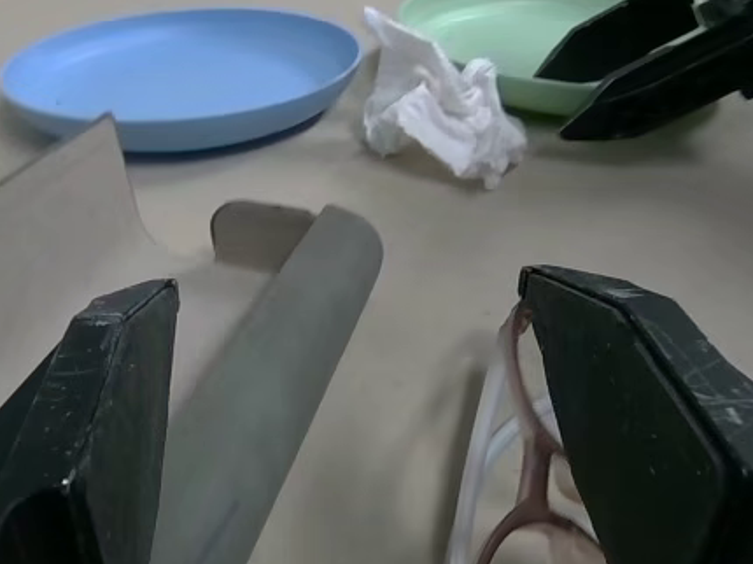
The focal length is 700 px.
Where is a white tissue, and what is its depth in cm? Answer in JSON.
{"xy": [426, 102], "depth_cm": 28.6}
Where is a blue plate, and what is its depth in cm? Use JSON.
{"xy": [88, 76], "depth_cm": 39.8}
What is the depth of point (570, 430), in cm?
8.9
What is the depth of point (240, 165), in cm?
30.2
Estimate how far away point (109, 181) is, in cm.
21.6
